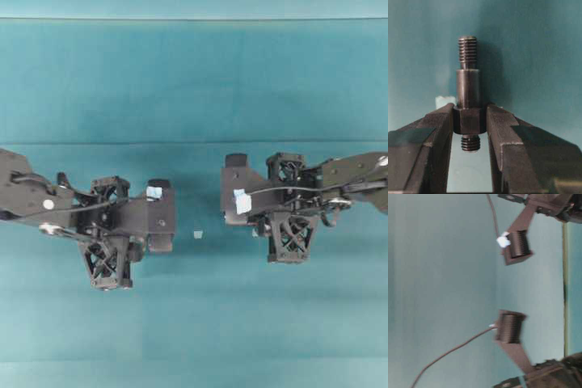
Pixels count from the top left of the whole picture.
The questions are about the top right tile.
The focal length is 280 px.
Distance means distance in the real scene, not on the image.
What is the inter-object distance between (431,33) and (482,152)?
0.083 meters

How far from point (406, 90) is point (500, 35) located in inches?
2.64

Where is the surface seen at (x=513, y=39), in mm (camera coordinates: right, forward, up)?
(17, 169, 34)

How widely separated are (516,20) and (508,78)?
35mm

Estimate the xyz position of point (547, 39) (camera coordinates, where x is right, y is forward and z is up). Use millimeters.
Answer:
(38, 170, 35)

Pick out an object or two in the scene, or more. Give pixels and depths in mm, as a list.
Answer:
- shaft (467,88): 155 mm

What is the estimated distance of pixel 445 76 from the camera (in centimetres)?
17.2

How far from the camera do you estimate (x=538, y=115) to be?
0.181m

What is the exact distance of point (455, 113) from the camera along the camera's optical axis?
15.4 cm

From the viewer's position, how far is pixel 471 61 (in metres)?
0.157

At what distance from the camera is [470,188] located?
0.191m

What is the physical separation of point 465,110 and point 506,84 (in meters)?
0.036

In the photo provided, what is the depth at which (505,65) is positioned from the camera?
0.172 m

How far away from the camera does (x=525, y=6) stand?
16.4cm

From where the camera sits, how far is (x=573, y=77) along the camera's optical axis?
177mm
